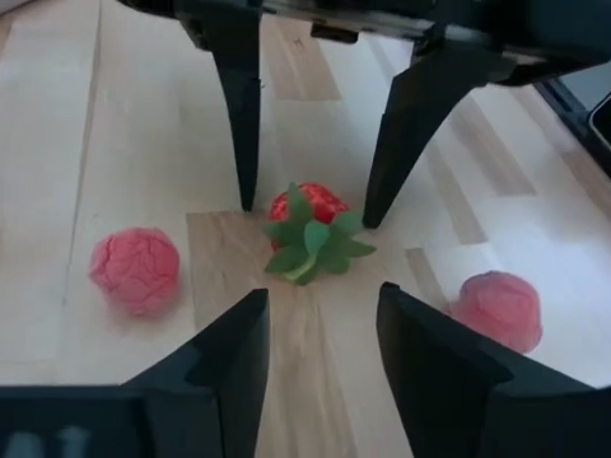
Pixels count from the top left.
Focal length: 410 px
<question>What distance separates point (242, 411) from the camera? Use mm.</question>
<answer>Around 71 mm.</answer>
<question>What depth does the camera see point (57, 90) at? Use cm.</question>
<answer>About 19.6 cm from the camera.</answer>
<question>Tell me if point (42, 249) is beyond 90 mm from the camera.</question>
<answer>Yes</answer>
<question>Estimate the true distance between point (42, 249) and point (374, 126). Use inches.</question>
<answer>Roughly 6.7 in.</answer>
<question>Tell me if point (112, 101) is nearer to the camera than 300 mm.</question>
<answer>Yes</answer>
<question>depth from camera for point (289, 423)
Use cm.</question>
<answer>It's 13.0 cm away.</answer>
